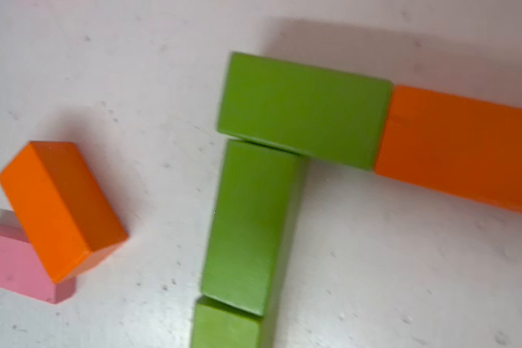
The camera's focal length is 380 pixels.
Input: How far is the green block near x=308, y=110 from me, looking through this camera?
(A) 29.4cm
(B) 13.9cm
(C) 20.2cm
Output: B
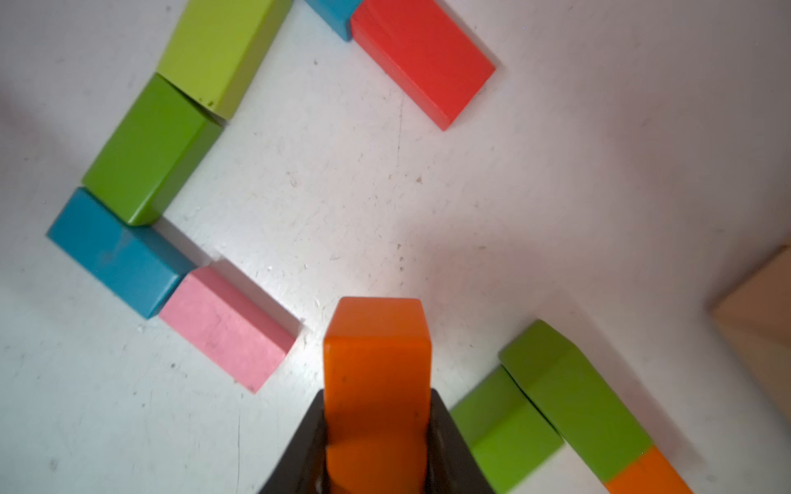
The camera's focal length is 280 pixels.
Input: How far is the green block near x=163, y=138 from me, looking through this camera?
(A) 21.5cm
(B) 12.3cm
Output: B
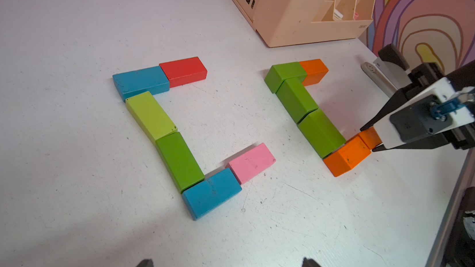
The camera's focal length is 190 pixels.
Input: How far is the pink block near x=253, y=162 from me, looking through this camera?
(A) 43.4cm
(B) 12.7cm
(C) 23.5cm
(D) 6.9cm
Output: C
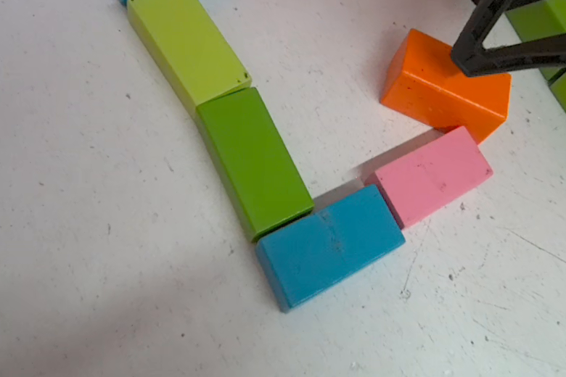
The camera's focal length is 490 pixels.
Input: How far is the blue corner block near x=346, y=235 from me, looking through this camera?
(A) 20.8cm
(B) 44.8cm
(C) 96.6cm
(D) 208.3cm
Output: A
